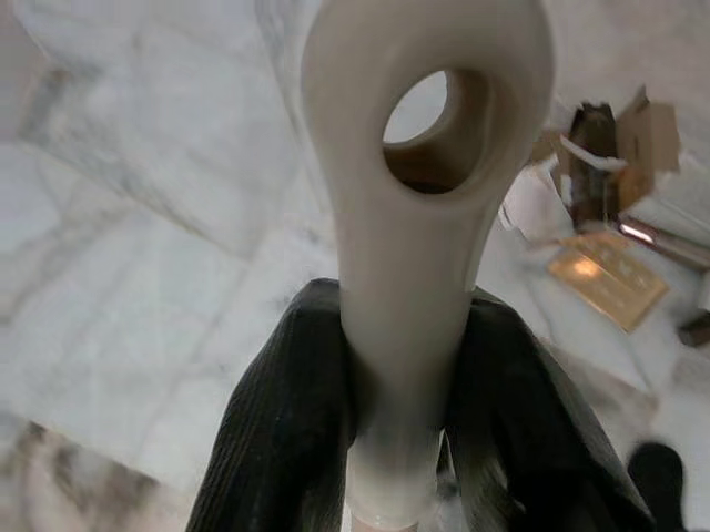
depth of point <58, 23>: 89.8 cm.
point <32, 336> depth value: 75.3 cm.
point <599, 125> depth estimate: 69.3 cm.
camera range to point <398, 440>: 8.2 cm.
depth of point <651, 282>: 66.5 cm.
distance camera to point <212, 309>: 71.9 cm.
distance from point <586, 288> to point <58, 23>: 110.1 cm.
